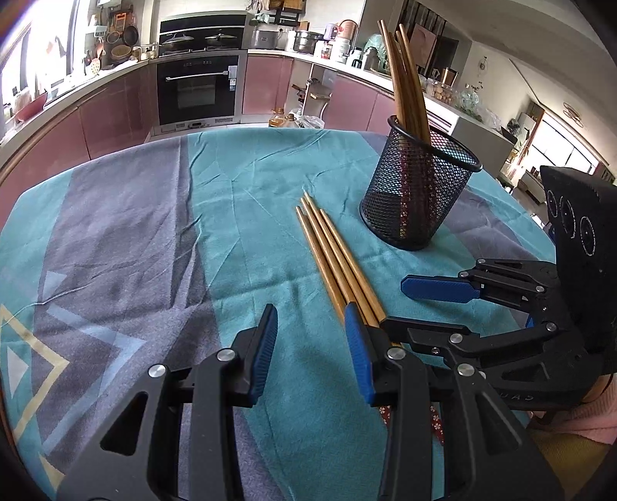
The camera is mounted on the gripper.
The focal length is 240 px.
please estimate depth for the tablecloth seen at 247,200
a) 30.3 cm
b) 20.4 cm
b

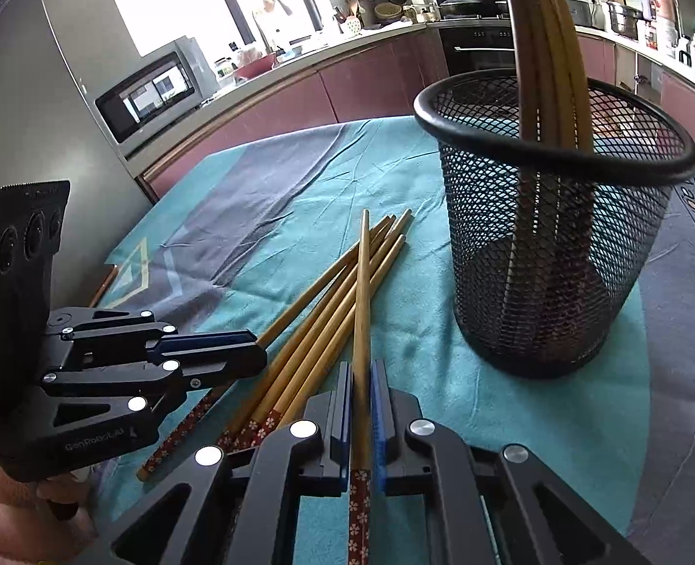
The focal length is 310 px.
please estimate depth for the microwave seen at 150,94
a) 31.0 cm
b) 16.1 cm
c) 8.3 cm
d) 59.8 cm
d

